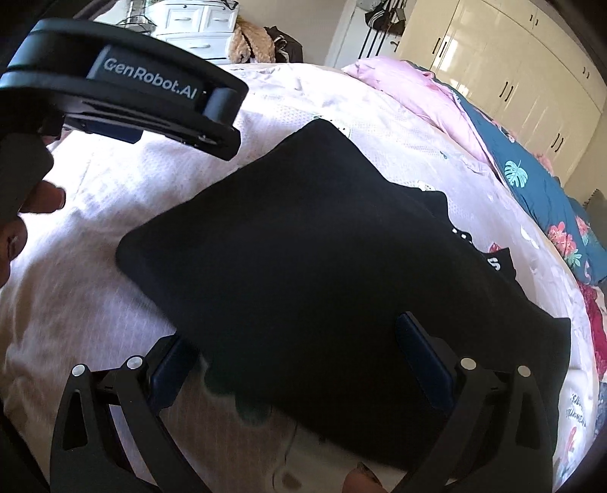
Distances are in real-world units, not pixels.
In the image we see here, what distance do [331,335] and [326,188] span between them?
3.99 inches

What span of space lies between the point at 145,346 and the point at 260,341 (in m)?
0.057

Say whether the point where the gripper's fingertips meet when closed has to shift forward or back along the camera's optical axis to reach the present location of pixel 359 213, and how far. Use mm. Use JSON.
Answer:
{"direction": "forward", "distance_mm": 22}

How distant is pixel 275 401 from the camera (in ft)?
0.273

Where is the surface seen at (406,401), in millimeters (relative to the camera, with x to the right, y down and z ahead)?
(53, 77, 91)

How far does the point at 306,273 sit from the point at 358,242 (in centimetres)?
4.0

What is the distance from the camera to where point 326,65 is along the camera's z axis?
253.9 cm

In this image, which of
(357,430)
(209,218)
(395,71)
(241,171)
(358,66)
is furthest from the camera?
(358,66)

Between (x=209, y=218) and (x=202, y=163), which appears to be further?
(x=202, y=163)

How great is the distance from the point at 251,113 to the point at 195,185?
147 mm

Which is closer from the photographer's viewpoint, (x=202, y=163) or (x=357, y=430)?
(x=357, y=430)

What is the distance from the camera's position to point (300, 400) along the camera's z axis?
0.084 m

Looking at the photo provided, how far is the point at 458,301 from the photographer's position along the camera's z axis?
13.1cm

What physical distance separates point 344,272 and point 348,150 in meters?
0.126

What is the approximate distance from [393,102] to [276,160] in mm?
474

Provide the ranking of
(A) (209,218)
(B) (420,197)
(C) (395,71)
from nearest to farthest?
1. (A) (209,218)
2. (B) (420,197)
3. (C) (395,71)

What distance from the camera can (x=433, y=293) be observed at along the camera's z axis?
129 mm

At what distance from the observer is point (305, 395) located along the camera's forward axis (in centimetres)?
8.5

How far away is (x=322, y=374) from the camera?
3.58 inches

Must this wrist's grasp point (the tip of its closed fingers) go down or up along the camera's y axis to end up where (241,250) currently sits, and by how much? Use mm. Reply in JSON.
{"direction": "up", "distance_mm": 36}

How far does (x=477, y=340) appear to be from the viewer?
0.120 metres

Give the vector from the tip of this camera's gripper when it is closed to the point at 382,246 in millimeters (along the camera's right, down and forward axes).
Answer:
(48, -38, 8)

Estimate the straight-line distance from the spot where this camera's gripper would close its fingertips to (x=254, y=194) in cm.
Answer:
7.8

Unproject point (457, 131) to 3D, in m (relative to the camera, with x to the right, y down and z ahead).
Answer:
(0.659, -0.497, 0.730)

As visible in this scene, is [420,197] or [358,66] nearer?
[420,197]

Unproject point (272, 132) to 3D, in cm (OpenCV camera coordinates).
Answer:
(-3.3, -13.1, 23.6)

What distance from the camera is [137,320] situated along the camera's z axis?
0.090 metres
